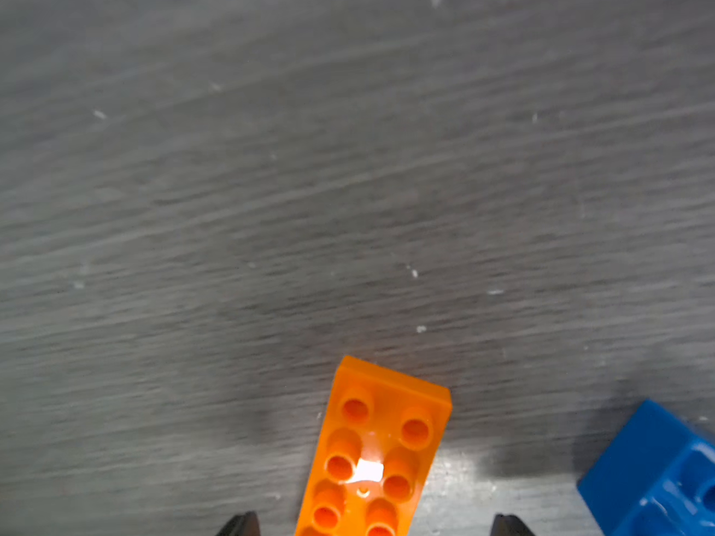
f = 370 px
### If the camera image is displayed rotated a half-turn, which side, right or left, would the small blue brick at (686, 507) be on relative to the orange lego brick at (387, 412)?
left

### Suppose the robot is aiming for the orange lego brick at (387, 412) but is positioned above the small blue brick at (686, 507) by mistake. To fix this, should it move left or right?
left

### Looking from the bottom of the picture upward, is the small blue brick at (686, 507) seen later than the orange lego brick at (387, 412)?
no

